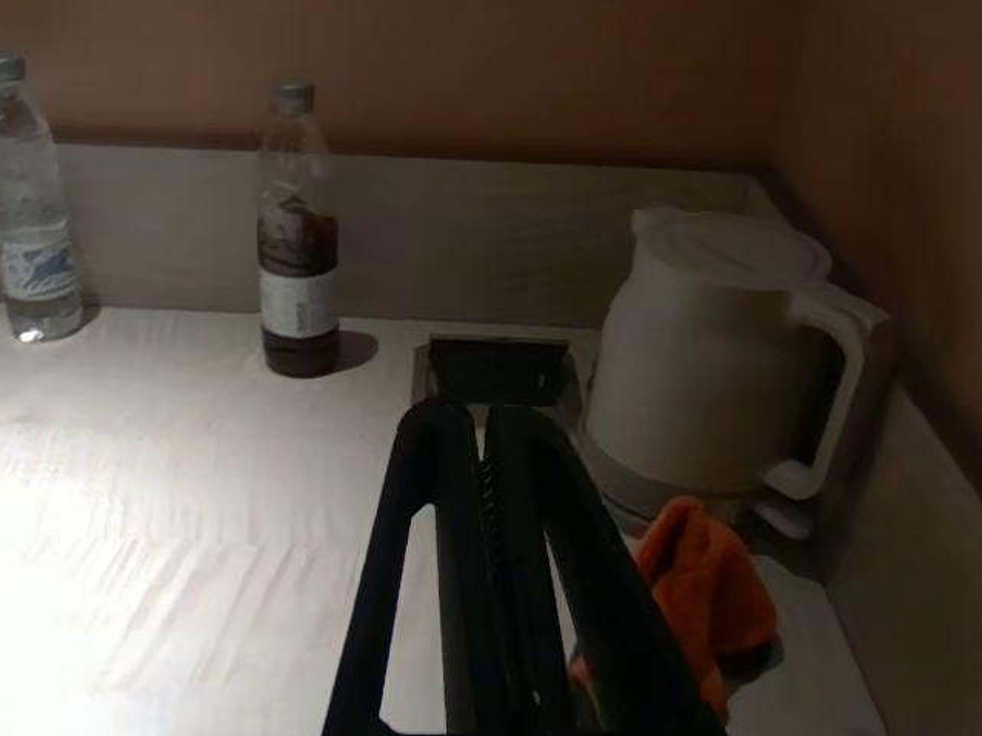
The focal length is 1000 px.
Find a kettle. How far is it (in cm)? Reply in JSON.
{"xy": [708, 362], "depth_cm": 58.7}
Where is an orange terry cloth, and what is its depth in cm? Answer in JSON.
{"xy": [694, 565], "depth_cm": 51.9}
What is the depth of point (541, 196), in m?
0.837
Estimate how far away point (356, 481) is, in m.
0.716
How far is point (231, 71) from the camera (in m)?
0.813
